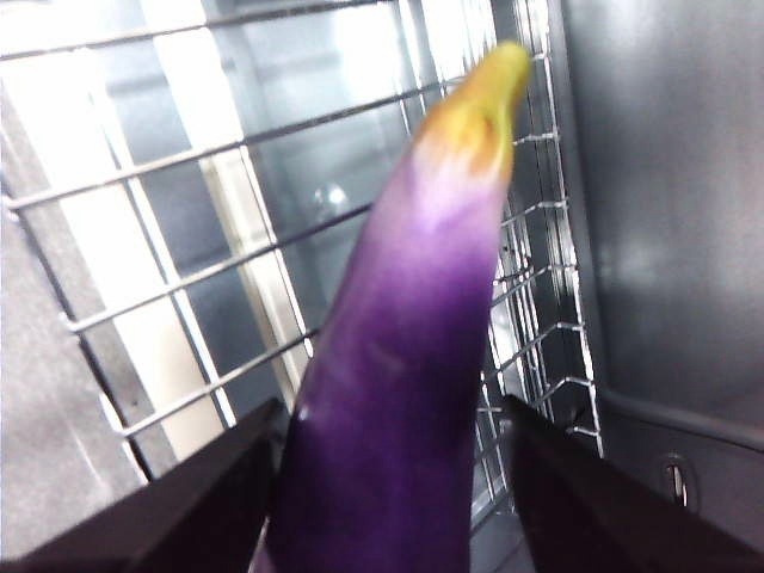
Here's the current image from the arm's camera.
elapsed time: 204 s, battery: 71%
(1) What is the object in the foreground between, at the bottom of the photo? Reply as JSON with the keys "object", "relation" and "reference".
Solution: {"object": "eggplant", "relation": "between", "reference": "dark gripper fingers"}
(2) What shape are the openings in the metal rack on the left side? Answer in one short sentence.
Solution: The openings are roughly rectangular.
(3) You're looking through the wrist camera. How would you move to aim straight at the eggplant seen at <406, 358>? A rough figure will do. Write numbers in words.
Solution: Two millimetres to the right / twenty-one millimetres up
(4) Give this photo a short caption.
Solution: Robot's view near a wire basket
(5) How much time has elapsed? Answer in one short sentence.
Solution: The elapsed time is 204 s.
